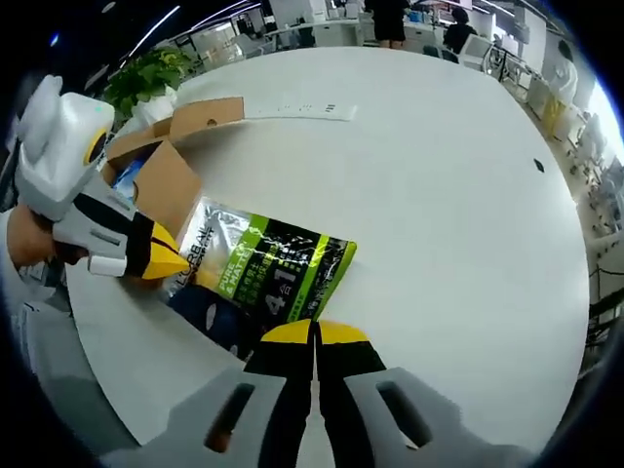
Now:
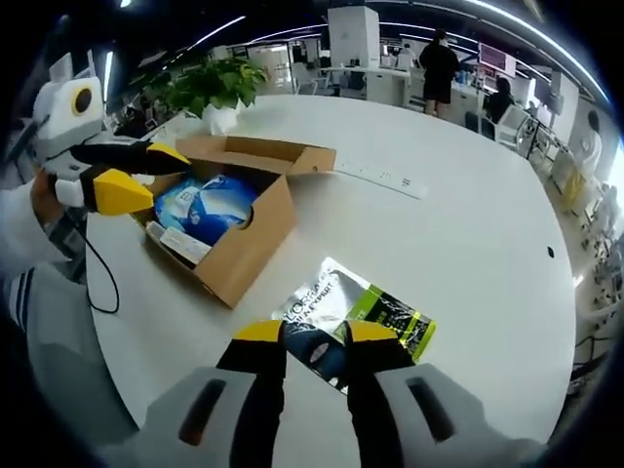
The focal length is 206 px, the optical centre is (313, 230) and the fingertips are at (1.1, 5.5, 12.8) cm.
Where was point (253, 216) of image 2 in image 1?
[138, 191]
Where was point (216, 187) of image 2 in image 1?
[124, 175]
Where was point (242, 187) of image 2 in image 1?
[139, 166]
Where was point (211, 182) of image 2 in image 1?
[123, 172]
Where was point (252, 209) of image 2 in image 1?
[135, 184]
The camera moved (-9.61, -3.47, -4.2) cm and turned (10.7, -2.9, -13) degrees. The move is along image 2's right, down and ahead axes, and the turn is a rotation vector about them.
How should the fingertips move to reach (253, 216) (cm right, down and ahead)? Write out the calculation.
In image 1: (138, 191)
Lens distortion: too large to triangulate
Depth: about 21.1 cm
Right of the camera: about -6.3 cm
Down from the camera: about -1.5 cm
Offset = (right, down, depth) - fingertips = (-6.3, -1.5, 21.1) - (1.1, 5.5, 12.8) = (-7.4, -7.0, 8.3) cm
Between the fingers? no
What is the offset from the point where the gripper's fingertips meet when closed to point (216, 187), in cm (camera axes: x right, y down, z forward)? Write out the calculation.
In image 1: (124, 175)
Lens distortion: too large to triangulate
Depth: about 25.6 cm
Right of the camera: about -13.2 cm
Down from the camera: about -5.9 cm
Offset = (right, down, depth) - fingertips = (-13.2, -5.9, 25.6) - (1.1, 5.5, 12.8) = (-14.3, -11.4, 12.8) cm
Between the fingers? no
